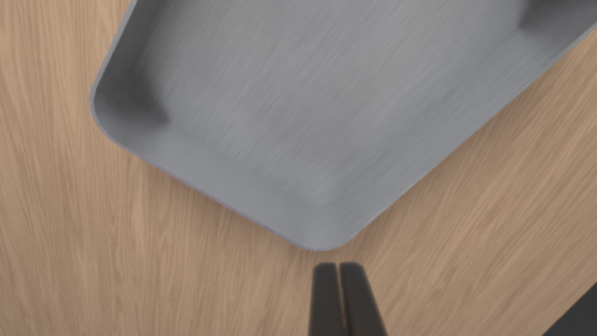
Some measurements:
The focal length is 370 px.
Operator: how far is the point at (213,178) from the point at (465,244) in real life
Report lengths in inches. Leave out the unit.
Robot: 10.4
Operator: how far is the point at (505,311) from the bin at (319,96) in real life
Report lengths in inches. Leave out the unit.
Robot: 13.8
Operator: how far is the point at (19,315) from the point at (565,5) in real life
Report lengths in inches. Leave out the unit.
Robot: 25.3
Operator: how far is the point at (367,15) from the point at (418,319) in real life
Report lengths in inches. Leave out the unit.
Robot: 14.3
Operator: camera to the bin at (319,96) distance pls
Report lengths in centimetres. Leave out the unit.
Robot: 29.6
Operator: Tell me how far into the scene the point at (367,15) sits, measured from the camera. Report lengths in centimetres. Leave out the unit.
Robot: 26.1
